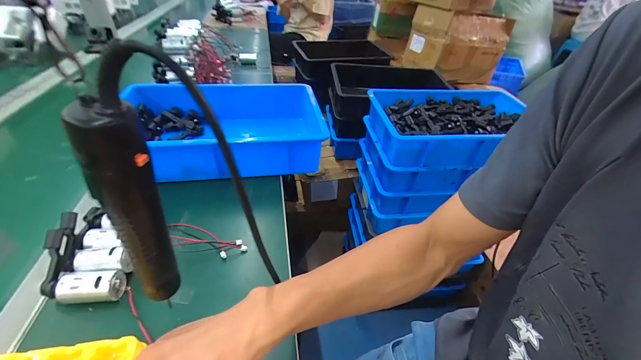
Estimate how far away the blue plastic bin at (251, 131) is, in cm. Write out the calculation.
Edge pixels: (122, 99), (316, 99)
Physical size ≈ 41.3 cm
Size in pixels = 316 − 122 = 194 px
Focal length ≈ 280 px
Distance from the camera = focal length × physical size ÷ size in pixels = 280 × 41.3 ÷ 194 = 59.6 cm
